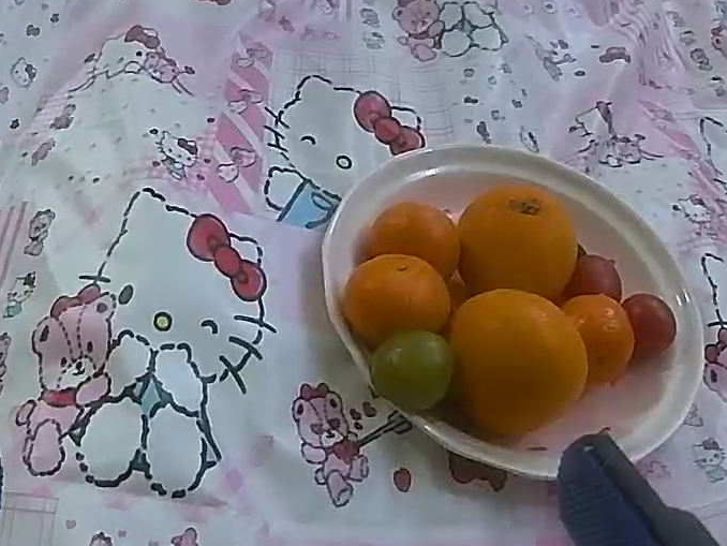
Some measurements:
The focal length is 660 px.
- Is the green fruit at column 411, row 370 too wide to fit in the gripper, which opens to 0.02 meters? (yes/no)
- Yes
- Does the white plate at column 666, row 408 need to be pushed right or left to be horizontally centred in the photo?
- Left
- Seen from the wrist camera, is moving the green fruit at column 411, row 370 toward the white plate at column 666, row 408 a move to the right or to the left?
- Right
